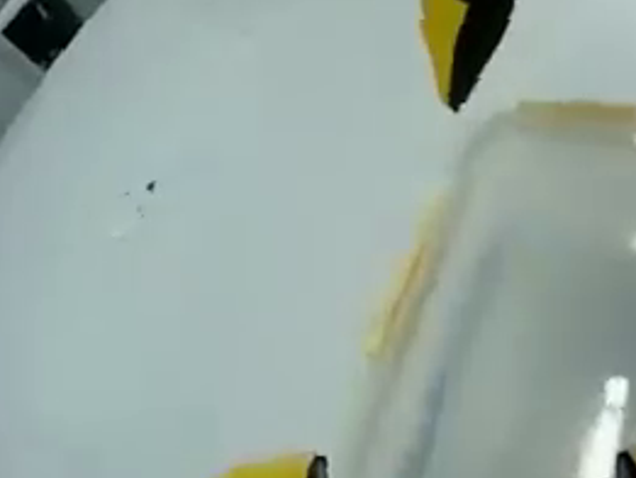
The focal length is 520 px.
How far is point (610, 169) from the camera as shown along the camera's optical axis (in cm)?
24.1

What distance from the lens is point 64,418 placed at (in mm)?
356

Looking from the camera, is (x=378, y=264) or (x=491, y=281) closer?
(x=491, y=281)

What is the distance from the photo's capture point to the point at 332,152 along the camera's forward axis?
1.140 feet

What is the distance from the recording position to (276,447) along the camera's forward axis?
259 millimetres

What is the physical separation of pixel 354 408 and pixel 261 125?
0.783 feet

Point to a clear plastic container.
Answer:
[547,337]

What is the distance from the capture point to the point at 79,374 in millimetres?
370

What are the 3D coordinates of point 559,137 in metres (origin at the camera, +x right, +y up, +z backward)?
(0.135, 0.058, -0.267)

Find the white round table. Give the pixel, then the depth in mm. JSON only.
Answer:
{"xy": [162, 362], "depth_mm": 330}

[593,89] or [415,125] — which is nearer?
[593,89]

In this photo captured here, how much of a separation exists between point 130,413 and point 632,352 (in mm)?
305

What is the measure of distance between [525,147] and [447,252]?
0.078 meters

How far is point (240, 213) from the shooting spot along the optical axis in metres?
0.361

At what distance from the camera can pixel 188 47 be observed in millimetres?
561

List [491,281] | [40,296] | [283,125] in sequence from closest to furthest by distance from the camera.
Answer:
[491,281], [283,125], [40,296]

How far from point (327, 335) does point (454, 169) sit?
119 millimetres

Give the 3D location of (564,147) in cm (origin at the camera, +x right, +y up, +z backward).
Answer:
(13.6, 5.2, -26.3)

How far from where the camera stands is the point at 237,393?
288 millimetres
